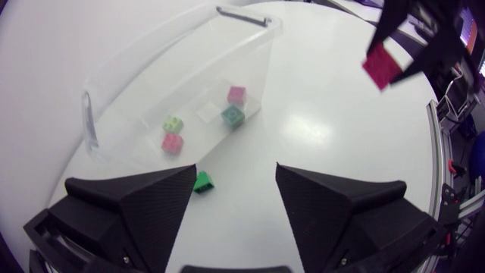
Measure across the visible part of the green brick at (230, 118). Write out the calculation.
True span ≈ 3.1 cm
Endpoints: (226, 123), (239, 110)
Span in pixels = √((239 - 226)² + (123 - 110)²) = 18 px
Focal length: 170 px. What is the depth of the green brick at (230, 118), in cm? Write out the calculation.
Depth = focal length · true span / span in pixels = 170 · 3.1 / 18 = 29.3 cm
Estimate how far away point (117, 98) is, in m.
0.242
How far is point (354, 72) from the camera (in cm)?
37.0
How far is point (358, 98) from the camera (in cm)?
32.3
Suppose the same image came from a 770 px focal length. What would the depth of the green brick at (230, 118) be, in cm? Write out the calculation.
Depth = focal length · true span / span in pixels = 770 · 3.1 / 18 = 132.6 cm
